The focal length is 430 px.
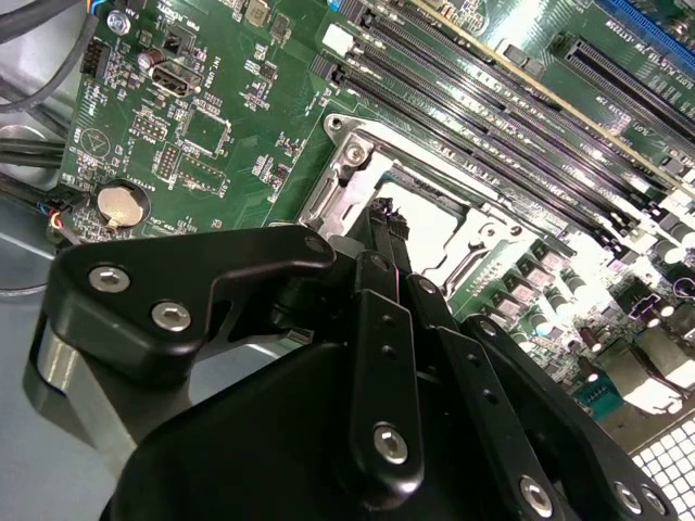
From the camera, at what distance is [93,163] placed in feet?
0.611

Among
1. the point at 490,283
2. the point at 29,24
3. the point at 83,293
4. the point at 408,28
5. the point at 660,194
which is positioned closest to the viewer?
the point at 83,293

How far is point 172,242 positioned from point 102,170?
0.129m

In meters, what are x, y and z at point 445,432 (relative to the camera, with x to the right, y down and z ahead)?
(0.019, 0.033, 0.080)

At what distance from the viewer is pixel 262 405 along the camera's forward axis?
0.226 feet

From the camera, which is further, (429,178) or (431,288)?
(429,178)

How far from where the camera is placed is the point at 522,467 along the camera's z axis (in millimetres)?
69

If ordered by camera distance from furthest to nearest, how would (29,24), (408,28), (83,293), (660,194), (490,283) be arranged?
(490,283), (660,194), (408,28), (29,24), (83,293)

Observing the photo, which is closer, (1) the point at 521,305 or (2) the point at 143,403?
(2) the point at 143,403

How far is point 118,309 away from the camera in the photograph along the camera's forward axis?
0.067 meters

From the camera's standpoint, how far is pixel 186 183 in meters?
0.190

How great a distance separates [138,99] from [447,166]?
0.130 metres

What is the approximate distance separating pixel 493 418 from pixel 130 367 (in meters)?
0.063

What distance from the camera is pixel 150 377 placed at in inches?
2.69

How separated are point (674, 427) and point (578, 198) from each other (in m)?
0.127

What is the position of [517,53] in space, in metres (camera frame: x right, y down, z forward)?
(0.064, -0.076, 0.158)

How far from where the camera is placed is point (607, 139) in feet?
0.566

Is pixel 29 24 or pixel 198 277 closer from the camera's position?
pixel 198 277

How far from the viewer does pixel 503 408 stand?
0.082 metres

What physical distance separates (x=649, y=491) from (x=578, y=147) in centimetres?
13.3

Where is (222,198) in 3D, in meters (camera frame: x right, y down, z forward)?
(-0.056, -0.027, 0.193)

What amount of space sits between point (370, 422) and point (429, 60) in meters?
0.138

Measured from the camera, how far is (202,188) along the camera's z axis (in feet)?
0.626
